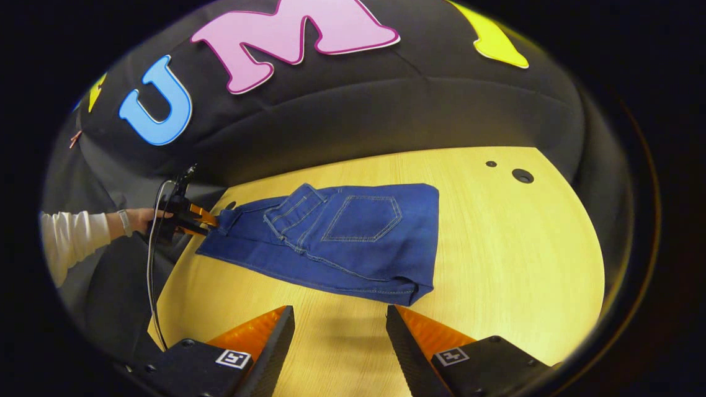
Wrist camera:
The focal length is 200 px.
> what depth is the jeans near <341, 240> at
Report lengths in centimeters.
32.4 centimeters, roughly.
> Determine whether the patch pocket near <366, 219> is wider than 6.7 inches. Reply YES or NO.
NO
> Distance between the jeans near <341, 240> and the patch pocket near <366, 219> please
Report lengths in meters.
0.059 meters or so.
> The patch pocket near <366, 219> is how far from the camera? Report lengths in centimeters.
Approximately 33.1 centimeters.
